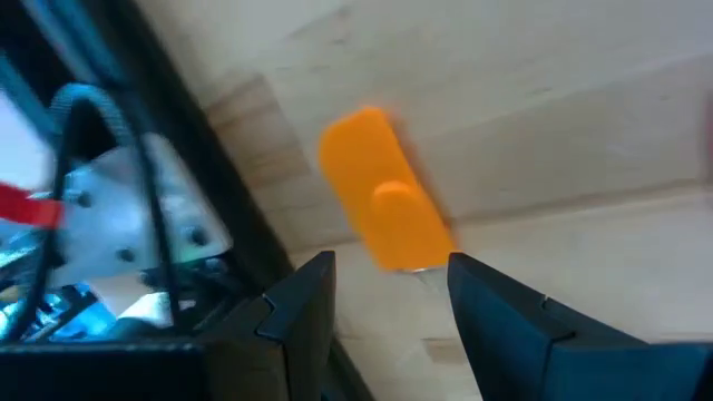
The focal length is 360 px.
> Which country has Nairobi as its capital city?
Nairobi is the capital city of Kenya.
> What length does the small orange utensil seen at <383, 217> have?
0.060 m.
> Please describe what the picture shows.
The picture shows a small orange object on a light wooden surface, with dark gripper fingers in the foreground and a dark frame, a metal plate and cables on the left.
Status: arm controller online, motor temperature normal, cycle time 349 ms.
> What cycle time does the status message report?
349 ms
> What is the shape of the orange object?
It is roughly rectangular with rounded corners at one end.
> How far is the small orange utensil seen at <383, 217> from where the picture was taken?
I'd say 0.125 m.
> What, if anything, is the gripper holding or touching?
Nothing that can be clearly seen.
